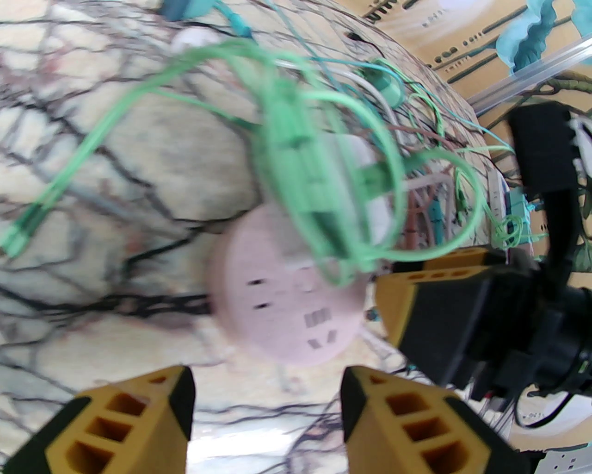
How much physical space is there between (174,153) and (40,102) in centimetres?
10.3

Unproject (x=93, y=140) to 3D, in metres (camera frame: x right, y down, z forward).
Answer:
(-0.106, -0.053, 0.157)

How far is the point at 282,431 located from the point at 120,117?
229 mm

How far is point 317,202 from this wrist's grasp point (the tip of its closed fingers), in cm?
5.7

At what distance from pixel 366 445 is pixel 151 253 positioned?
142mm

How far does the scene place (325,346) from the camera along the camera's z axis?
0.169 m

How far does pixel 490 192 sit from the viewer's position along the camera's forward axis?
47.2 centimetres

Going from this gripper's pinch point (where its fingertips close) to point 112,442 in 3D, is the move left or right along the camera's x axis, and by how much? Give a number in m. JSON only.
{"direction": "left", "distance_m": 0.028}

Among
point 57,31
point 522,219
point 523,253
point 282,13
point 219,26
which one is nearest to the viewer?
point 523,253

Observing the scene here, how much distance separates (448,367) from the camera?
0.363ft

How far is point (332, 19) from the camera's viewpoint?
1.117ft

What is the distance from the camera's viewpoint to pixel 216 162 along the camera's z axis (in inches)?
7.74

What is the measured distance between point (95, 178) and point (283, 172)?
0.402ft

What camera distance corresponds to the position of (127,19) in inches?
7.32

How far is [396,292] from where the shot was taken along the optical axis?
0.136 metres

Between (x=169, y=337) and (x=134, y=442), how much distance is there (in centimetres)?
11.2

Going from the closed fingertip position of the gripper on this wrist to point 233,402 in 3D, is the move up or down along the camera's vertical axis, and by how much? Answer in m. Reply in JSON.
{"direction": "down", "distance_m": 0.058}

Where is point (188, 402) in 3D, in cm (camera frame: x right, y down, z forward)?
(-2.6, 5.5, 8.3)

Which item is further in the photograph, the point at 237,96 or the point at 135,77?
the point at 237,96

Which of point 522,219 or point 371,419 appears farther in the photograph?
point 522,219

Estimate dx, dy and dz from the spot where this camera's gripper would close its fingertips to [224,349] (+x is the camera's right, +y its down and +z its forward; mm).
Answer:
(-22, 24, 77)

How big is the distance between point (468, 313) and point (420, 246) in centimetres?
20.1

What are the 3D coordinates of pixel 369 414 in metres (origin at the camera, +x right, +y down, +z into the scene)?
(0.025, 0.047, 0.064)

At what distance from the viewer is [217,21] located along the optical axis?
23.2 cm

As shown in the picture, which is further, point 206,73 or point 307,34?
point 307,34

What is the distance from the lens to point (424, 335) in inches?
4.71

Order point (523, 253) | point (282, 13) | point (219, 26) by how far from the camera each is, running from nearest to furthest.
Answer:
1. point (523, 253)
2. point (219, 26)
3. point (282, 13)
